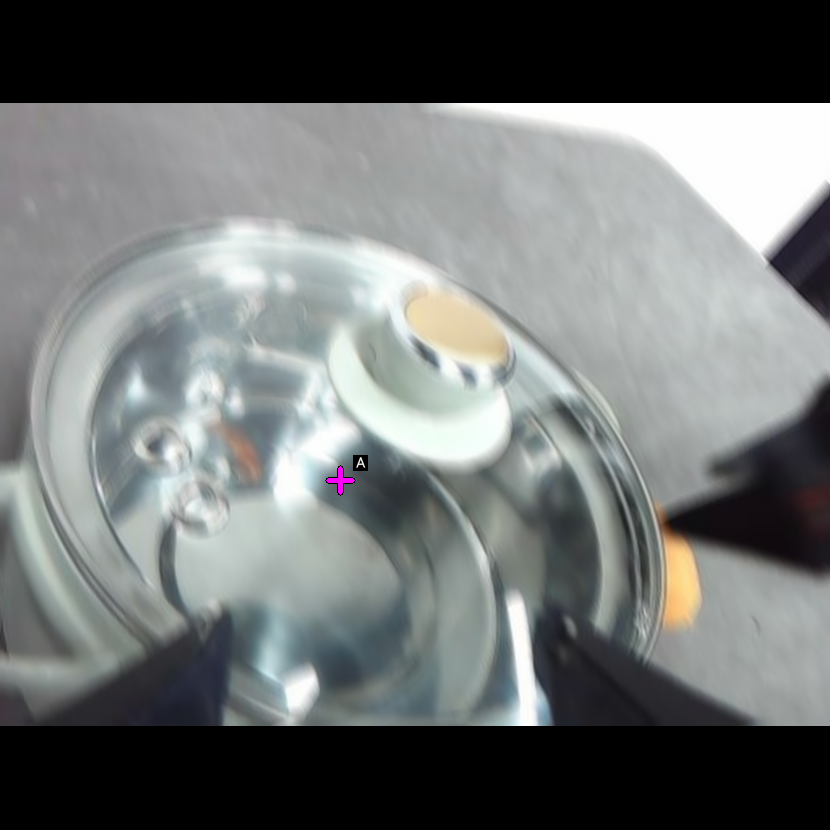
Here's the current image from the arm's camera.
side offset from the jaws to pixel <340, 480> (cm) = 2.3 left
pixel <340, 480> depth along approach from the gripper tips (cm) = 24.1
